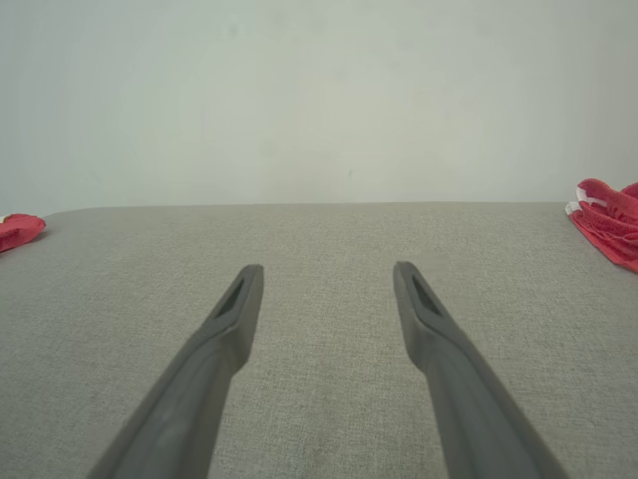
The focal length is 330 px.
Prompt: which one closer to camera, the spot at pixel column 172, row 64 or the spot at pixel column 100, row 289?
(A) the spot at pixel column 172, row 64
(B) the spot at pixel column 100, row 289
Response: B

Prompt: What's the depth to the spot at pixel column 227, row 323?
(A) 8.4 centimetres
(B) 4.7 centimetres
Response: A

Prompt: Which is the closer of the two, the spot at pixel column 173, row 48 or the spot at pixel column 351, row 449?
(A) the spot at pixel column 351, row 449
(B) the spot at pixel column 173, row 48
Response: A

Prompt: How do the spot at pixel column 629, row 105 and the spot at pixel column 56, row 456 compare, which is closer to the camera?
(A) the spot at pixel column 56, row 456
(B) the spot at pixel column 629, row 105
Response: A

Prompt: Compute the norm of the vector from the spot at pixel column 629, row 105 to the spot at pixel column 56, row 456.
(A) 136.8 centimetres
(B) 77.0 centimetres
Response: B

Prompt: So how far is the spot at pixel column 173, row 48 from the spot at pixel column 172, row 64?
(A) 2.7 centimetres
(B) 1.4 centimetres
Response: A

Prompt: What is the distance between the spot at pixel column 100, row 289 and the spot at pixel column 227, row 323, measured point to point?
(A) 16.1 centimetres
(B) 30.7 centimetres
Response: B

